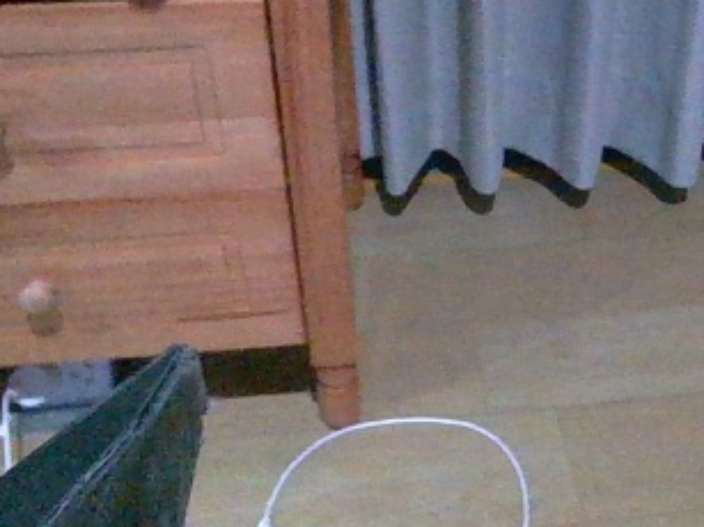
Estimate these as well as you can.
range to the nightstand at (47, 74)	24.4 inches
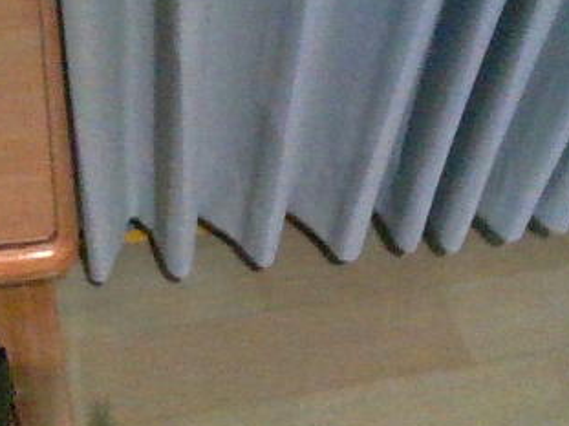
range to the nightstand leg at (39, 403)	19.4 inches
